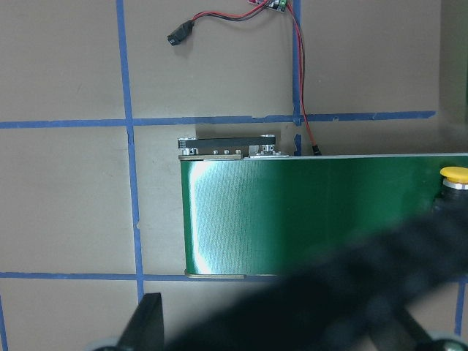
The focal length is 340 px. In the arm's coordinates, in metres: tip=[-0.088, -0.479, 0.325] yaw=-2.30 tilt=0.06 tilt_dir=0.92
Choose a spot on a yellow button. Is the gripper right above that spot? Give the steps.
Yellow button: pixel (455, 175)
Going straight down, the gripper lands at: (260, 197)
Error right in the picture ≈ 0.223 m
Error up in the picture ≈ 0.028 m
Picture right, in the arm's axes = (cos(yaw), sin(yaw)) = (cos(-2.30), sin(-2.30)) = (-0.666, -0.746)
Picture up, in the arm's axes = (-sin(yaw), cos(yaw)) = (0.746, -0.666)
Move = error right × picture right + error up × picture up = 0.223 × (-0.666, -0.746) + 0.028 × (0.746, -0.666) = (-0.128, -0.185) m
Target = tip + move = (-0.088, -0.479) + (-0.128, -0.185) = (-0.216, -0.664) m
Distance to move = √((-0.128)² + (-0.185)²) = 0.225 m
Lined up (within 0.02 m)? 0.225 ≥ 0.02, so no
